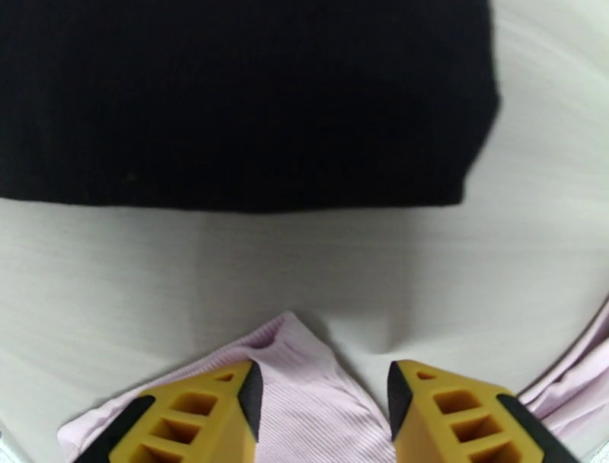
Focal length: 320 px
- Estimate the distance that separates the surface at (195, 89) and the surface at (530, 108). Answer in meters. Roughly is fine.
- roughly 0.10 meters
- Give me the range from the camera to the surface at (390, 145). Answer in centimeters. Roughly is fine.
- It's 8 centimeters away.
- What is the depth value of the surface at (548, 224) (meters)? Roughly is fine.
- Roughly 0.09 meters from the viewpoint.
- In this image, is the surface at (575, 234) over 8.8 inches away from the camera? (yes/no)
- no
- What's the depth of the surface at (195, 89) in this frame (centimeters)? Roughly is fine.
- The camera is 7 centimeters from the surface at (195, 89).
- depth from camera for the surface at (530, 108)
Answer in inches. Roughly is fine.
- I'd estimate 3 inches.
